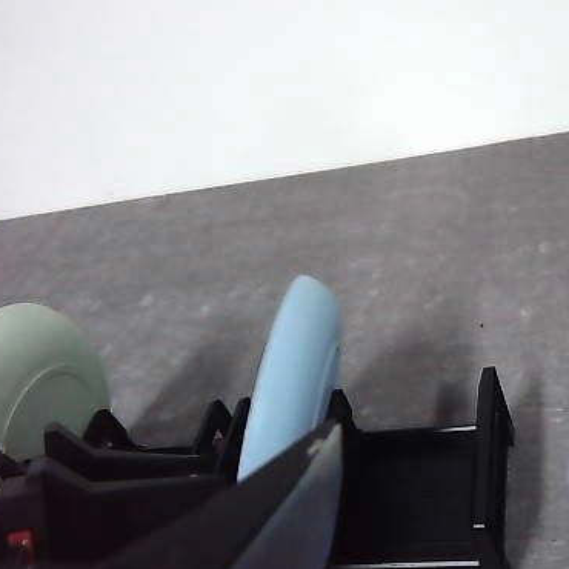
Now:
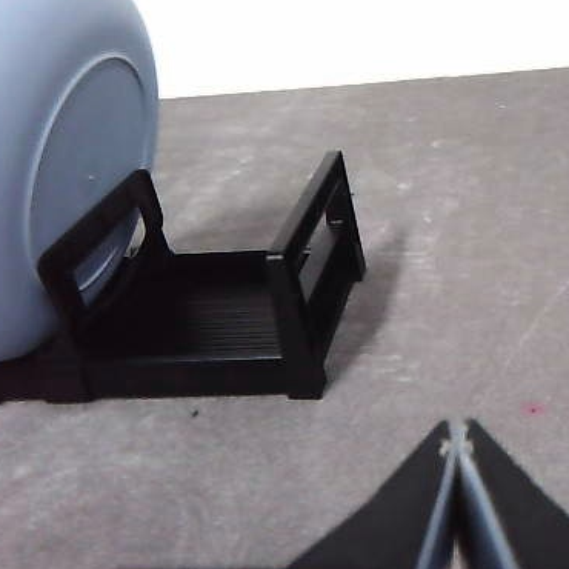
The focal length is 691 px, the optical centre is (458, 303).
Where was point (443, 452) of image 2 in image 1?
on the gripper
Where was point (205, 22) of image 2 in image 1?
[308, 113]
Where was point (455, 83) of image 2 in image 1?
[546, 149]
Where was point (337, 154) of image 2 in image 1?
[492, 370]
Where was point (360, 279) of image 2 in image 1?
[512, 444]
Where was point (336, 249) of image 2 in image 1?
[499, 446]
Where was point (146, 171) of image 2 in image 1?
[340, 389]
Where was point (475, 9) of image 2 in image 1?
[560, 76]
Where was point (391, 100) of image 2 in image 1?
[489, 179]
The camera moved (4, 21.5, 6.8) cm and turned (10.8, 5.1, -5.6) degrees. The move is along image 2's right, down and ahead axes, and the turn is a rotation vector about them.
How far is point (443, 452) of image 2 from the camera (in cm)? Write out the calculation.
In image 1: it moves with the camera, so can't triangulate
Depth by eye ≈ 11.1 cm
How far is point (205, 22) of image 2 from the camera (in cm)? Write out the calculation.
In image 1: (308, 113)
Lens distortion: small
Without the rotation = (308, 113) rotated by (-10.8, -5.1, 5.6) degrees = (262, 229)
Parallax in y = 229 − 22 = 207 px
Pixels from centre = 229 − 303 = -74 px
Depth = (focal length × move down − pixels from centre × move ahead) / parallax = (691 × 21.5 − (-74) × 6.8) / 207 = (14856.5 − (-503.2)) / 207 = 15359.7 / 207 = 74.2 cm
